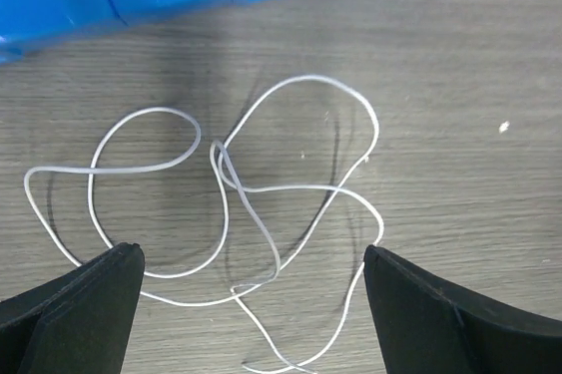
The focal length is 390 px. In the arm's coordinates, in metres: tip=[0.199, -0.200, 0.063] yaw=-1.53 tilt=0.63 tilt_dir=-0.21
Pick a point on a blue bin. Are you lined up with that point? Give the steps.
Blue bin: pixel (2, 12)
Where the gripper would land if lowered straight down: (235, 216)
Offset right in the image: about -0.073 m
Offset up in the image: about 0.082 m
Image right, in the arm's axes = (cos(yaw), sin(yaw)) = (cos(-1.53), sin(-1.53)) = (0.041, -0.999)
Image up, in the arm's axes = (-sin(yaw), cos(yaw)) = (0.999, 0.041)
Move = offset right * image right + offset up * image up = -0.073 * (0.041, -0.999) + 0.082 * (0.999, 0.041) = (0.079, 0.076) m
Target = tip + move = (0.199, -0.200) + (0.079, 0.076) = (0.278, -0.124) m
Length of the move = sqrt(0.079^2 + 0.076^2) = 0.110 m
Lined up (within 0.02 m)? 0.110 >= 0.02, so no
